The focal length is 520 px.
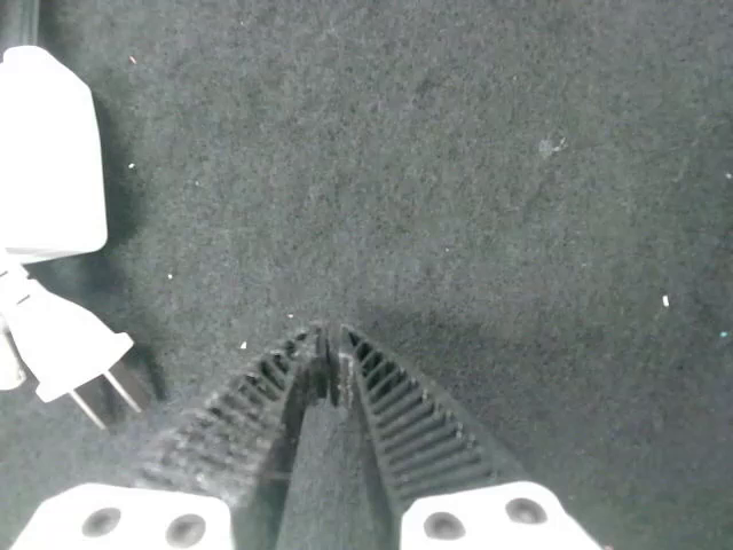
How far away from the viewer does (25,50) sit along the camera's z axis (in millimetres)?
127

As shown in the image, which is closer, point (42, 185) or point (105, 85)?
point (42, 185)

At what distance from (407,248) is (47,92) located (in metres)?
0.095

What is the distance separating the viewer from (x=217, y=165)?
14.0 centimetres

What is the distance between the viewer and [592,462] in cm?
12.8

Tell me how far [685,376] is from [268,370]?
0.330 feet

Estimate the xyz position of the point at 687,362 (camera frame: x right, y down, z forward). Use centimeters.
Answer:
(8.0, 2.3, 12.8)

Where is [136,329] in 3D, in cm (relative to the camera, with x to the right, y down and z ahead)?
(-5.9, 1.7, 13.9)

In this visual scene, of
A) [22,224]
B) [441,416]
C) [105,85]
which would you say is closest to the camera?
[441,416]

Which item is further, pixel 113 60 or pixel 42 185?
pixel 113 60

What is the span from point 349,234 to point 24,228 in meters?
0.076

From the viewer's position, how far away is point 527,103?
13.5 cm

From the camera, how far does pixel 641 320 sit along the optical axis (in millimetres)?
129

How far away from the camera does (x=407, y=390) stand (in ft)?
0.334

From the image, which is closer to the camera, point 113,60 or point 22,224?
point 22,224

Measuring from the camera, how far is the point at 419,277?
5.28 inches

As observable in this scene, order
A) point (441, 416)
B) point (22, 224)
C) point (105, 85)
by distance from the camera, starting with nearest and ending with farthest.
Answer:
point (441, 416)
point (22, 224)
point (105, 85)

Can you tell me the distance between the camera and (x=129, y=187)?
14.1 cm

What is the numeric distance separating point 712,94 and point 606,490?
4.03 inches

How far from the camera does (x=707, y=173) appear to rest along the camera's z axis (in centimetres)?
13.0

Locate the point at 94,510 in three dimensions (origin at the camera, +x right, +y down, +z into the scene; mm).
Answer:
(-37, 34, 73)

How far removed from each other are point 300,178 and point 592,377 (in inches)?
3.53

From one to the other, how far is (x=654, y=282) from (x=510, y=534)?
0.086m
